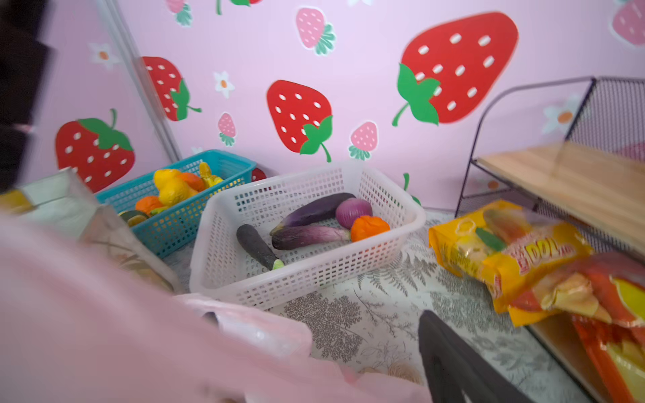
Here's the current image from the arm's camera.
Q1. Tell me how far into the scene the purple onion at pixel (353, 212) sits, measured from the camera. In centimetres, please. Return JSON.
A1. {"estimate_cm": 43.9}

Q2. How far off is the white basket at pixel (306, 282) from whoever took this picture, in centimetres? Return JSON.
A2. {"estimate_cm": 33.8}

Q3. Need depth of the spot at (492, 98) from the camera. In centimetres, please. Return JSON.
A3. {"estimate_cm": 41.2}

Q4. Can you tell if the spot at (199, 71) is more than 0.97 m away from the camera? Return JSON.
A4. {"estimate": false}

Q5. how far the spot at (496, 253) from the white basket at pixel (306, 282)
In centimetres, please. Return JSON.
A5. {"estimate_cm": 25.7}

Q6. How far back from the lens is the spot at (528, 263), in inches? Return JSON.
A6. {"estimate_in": 10.5}

